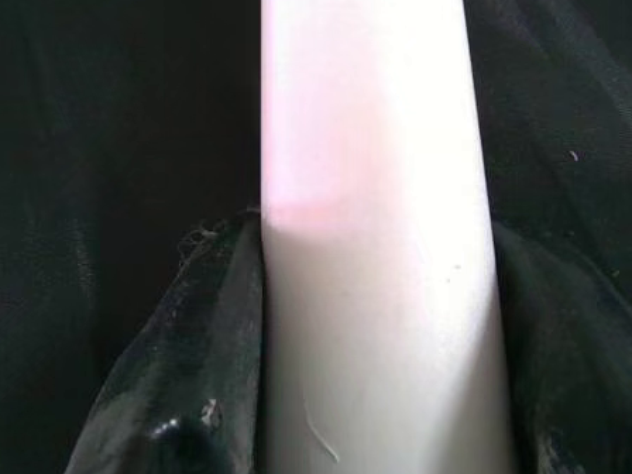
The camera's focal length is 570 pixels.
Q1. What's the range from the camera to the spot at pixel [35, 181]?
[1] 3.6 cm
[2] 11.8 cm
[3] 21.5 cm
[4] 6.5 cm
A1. [2] 11.8 cm

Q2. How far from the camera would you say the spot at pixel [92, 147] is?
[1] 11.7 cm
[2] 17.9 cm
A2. [1] 11.7 cm

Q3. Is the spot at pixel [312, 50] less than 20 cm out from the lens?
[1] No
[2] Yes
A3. [2] Yes

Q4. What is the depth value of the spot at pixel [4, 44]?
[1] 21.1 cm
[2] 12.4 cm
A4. [2] 12.4 cm

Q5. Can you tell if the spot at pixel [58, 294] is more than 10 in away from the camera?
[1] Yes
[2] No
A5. [2] No

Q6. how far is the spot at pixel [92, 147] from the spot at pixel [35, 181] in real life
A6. 1.4 cm

